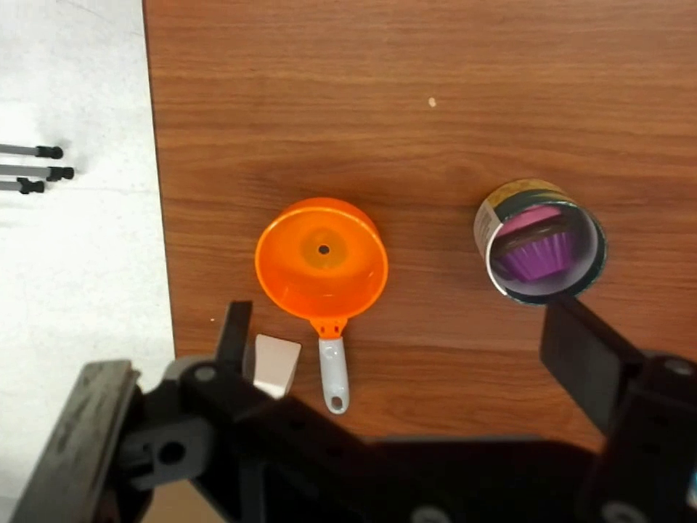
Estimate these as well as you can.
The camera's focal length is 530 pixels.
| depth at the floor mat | Floor mat not found |
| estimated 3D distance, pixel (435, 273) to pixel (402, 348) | 6.6 centimetres |
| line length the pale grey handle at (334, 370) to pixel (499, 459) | 29.6 centimetres |
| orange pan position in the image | (322, 286) |
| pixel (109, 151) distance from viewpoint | 112.8 centimetres |
